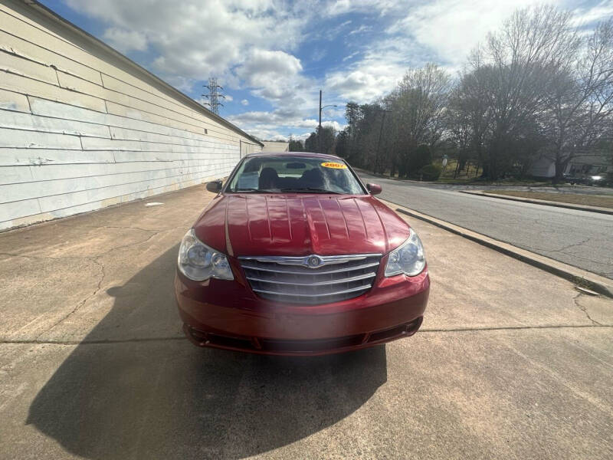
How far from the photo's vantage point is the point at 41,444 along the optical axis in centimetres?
131

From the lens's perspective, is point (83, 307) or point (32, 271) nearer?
point (83, 307)

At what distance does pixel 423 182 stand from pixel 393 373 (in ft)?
92.5

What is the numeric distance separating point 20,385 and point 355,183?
3.21m

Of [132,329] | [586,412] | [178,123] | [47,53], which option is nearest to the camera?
[586,412]

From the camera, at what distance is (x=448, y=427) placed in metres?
1.49

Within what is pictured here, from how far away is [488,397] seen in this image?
1.69m

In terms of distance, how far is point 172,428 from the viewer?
1.42 meters

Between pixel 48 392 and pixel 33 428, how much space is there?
26 centimetres

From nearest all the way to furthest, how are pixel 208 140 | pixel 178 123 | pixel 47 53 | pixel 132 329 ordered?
1. pixel 132 329
2. pixel 47 53
3. pixel 178 123
4. pixel 208 140

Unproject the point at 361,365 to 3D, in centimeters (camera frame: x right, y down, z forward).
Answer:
(39, 97, 190)

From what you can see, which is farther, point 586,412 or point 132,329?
point 132,329

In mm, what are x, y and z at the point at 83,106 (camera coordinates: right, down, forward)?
(-4893, -2711, 5805)

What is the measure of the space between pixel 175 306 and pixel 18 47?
5.54 meters

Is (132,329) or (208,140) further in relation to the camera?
(208,140)

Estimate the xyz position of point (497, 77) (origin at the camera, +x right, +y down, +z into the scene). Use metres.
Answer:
(18.76, -15.00, 26.00)

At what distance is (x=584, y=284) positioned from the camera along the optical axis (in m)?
3.33

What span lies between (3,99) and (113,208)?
286 cm

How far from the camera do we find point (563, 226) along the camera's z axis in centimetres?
669

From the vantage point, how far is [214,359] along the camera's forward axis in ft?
6.26

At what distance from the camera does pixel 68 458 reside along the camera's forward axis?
4.13 ft

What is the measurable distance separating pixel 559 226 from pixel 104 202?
11.4 m

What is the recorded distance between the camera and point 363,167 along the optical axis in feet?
180
